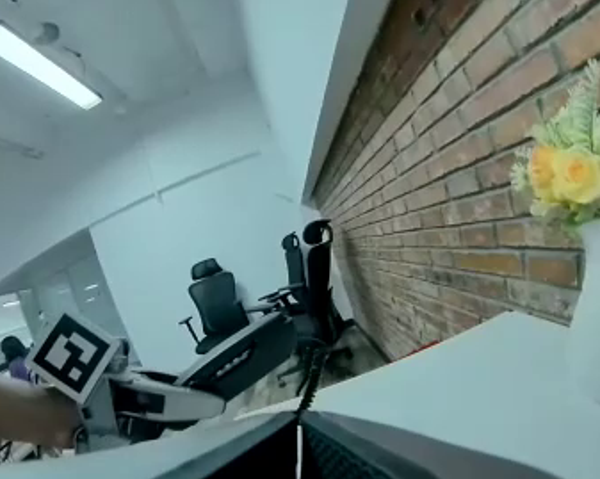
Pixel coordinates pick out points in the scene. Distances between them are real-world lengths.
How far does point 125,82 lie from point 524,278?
336.0 cm

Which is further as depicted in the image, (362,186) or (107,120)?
(107,120)

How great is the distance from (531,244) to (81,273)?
5207 millimetres

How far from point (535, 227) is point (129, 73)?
10.565ft

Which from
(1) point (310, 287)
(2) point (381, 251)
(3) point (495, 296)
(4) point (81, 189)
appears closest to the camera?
(3) point (495, 296)

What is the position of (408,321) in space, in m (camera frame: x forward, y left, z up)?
(1.098, -0.483, -0.356)

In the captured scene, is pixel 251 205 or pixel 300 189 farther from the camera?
pixel 251 205

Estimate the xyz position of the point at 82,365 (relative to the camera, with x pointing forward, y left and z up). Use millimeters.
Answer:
(177, 187, -103)

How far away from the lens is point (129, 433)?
0.653 feet

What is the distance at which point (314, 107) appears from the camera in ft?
3.088

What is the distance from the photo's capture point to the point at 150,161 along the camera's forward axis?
8.905 ft

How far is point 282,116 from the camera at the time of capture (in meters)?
1.735

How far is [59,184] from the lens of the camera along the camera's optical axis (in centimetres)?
268.7

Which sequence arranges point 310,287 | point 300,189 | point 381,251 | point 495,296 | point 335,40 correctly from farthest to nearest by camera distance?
point 300,189, point 310,287, point 381,251, point 335,40, point 495,296

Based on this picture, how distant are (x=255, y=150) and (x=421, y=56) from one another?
2.401 m

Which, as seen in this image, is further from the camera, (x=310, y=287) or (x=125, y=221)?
(x=125, y=221)

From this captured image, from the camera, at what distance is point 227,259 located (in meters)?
2.735

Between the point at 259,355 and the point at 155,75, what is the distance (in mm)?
3180

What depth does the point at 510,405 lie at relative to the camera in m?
0.234

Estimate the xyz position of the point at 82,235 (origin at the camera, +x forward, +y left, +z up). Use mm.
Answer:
(2868, 2734, 110)

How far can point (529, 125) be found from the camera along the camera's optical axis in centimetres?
31.6

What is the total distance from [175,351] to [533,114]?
10.812 feet

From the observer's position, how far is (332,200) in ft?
6.314
